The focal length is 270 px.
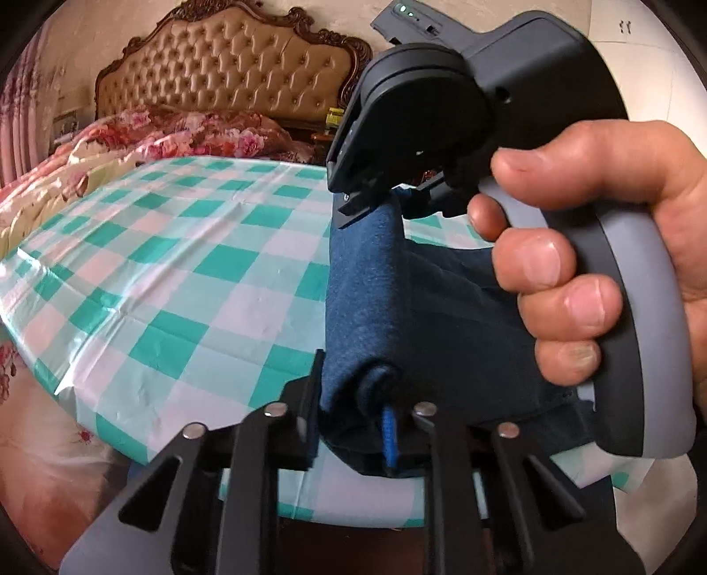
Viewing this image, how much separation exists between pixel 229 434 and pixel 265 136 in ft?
3.839

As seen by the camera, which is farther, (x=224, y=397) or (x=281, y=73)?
(x=281, y=73)

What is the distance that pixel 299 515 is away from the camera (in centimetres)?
11.7

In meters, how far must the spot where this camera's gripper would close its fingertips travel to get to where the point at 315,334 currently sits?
0.092

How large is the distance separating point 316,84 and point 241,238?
1294 millimetres

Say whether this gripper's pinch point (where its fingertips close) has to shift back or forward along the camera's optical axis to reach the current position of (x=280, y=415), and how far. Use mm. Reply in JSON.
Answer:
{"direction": "back", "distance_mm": 59}

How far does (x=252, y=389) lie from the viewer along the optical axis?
0.170 metres

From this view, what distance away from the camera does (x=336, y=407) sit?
0.311ft

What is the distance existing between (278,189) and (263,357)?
33.8 centimetres

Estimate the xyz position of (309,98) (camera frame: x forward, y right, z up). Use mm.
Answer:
(1168, -244, 1008)

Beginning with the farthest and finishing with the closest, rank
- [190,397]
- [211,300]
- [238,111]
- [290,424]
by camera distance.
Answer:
1. [238,111]
2. [211,300]
3. [190,397]
4. [290,424]

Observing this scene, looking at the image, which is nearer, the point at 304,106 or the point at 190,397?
the point at 190,397

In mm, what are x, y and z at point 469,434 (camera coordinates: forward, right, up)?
(66, 33, -41)

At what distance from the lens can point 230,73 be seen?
1.065m

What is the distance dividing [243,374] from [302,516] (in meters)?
0.105

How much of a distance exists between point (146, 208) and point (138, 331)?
0.272 meters

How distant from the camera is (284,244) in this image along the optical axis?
0.307m

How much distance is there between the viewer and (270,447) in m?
0.061

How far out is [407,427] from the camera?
73mm

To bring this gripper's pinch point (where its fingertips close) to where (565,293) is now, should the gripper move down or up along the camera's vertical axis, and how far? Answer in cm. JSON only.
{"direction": "up", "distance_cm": 3.4}

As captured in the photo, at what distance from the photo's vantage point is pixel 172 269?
24.2 cm

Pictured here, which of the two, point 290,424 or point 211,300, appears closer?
point 290,424

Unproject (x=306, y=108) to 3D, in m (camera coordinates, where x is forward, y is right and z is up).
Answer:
(1.202, -0.257, 0.964)

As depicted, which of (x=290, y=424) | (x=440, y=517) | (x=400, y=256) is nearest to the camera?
(x=440, y=517)

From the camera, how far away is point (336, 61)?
1027 mm

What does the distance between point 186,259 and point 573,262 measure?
1.036ft

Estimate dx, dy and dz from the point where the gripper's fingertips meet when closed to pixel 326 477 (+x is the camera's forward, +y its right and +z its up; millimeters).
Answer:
(6, -17, -77)
